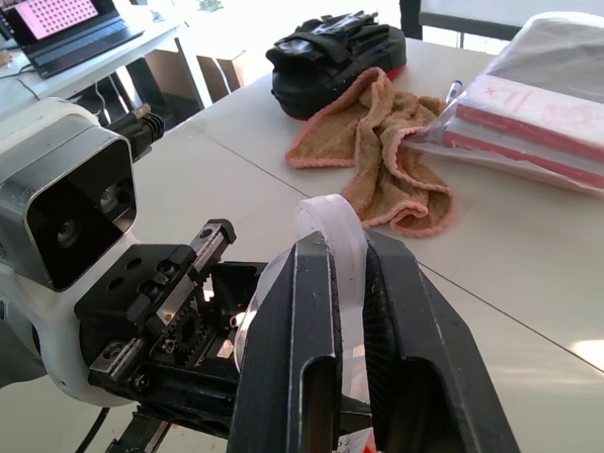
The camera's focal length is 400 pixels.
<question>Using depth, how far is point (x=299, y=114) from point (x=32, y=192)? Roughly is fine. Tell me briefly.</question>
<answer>About 518 millimetres, straight-line.</answer>
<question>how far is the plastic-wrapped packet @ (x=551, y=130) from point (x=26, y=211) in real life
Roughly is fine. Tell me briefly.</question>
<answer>Somewhere around 417 millimetres.</answer>
